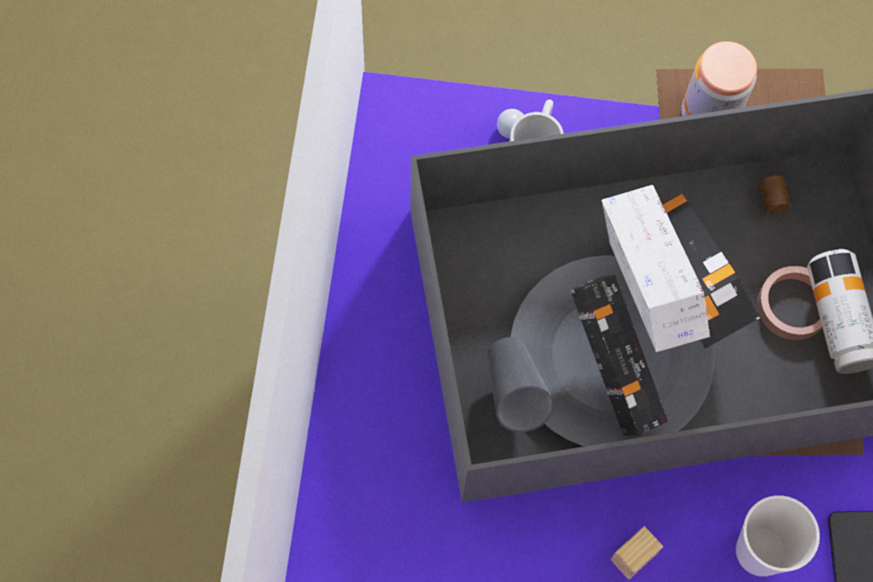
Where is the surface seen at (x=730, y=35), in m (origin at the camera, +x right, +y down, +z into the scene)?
(0.585, -0.509, 3.138)

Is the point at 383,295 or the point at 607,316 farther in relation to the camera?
the point at 383,295

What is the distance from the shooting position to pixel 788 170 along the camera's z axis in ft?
6.963

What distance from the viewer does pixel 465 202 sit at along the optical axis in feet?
6.847

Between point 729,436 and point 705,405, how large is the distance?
14.7cm

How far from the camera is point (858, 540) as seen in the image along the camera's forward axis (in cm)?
194.7

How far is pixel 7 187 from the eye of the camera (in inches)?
117.88

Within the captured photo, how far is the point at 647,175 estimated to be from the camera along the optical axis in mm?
2108

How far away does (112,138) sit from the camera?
119.43 inches

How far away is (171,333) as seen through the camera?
114.22 inches

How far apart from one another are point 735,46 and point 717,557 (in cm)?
65.1

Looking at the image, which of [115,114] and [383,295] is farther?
[115,114]

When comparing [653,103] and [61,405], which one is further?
[653,103]

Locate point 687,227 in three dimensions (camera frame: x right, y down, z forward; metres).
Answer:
(0.313, -0.079, 1.966)

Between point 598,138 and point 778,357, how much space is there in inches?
14.58

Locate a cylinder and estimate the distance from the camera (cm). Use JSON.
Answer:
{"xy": [775, 195], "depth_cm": 207.4}

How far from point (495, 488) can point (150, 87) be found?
4.793 feet

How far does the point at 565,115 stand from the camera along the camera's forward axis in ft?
7.046

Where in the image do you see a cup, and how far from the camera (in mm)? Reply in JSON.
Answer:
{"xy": [517, 386], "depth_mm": 1877}
